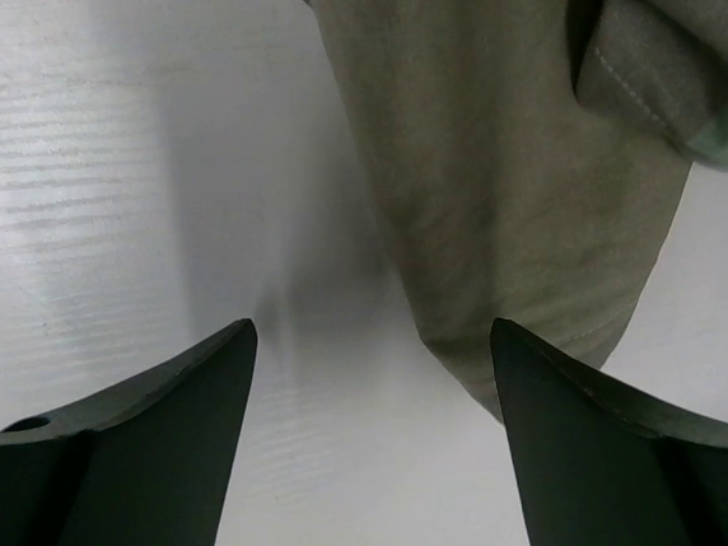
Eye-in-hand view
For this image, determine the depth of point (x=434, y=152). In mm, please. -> 136 millimeters
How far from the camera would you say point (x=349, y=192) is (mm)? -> 143 millimeters
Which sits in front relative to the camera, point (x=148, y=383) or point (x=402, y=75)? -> point (x=148, y=383)
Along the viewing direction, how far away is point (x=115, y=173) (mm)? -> 129 millimeters
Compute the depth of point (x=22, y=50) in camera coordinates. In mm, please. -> 115 millimeters
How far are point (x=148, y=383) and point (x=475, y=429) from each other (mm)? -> 136 millimeters
